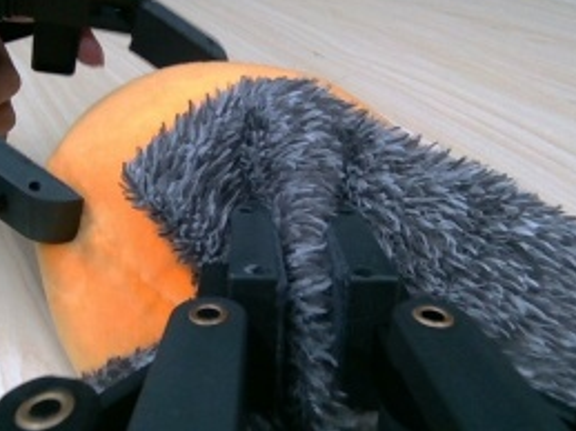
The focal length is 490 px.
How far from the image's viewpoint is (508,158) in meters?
0.288

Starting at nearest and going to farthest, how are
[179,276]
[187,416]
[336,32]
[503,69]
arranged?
[187,416] → [179,276] → [503,69] → [336,32]

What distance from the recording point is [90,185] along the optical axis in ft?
0.419

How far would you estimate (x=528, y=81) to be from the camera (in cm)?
35.2

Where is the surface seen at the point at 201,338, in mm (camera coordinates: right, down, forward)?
(-12, 16, 64)

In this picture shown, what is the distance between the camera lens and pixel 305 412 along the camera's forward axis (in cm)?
8.0

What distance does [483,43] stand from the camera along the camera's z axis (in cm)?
40.1

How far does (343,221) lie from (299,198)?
0.010 m

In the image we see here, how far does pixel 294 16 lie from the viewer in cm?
45.9

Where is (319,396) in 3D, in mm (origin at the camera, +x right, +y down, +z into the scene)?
(5, 29, 80)

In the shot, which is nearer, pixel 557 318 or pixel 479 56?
pixel 557 318

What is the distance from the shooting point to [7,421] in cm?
5.2

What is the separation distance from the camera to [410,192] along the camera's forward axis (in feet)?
0.351

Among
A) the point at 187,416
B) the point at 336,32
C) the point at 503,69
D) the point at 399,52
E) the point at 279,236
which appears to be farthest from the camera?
the point at 336,32

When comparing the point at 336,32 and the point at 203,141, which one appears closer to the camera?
the point at 203,141

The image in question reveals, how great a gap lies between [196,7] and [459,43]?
26.0 cm

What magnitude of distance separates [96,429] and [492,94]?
34.5 centimetres

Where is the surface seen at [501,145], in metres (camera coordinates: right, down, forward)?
(0.126, -0.042, 0.297)

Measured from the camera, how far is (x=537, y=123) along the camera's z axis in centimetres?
31.3

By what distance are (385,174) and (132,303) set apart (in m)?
0.066

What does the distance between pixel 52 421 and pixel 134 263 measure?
63mm

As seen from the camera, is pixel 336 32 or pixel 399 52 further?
pixel 336 32

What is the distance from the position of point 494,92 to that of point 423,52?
74 millimetres
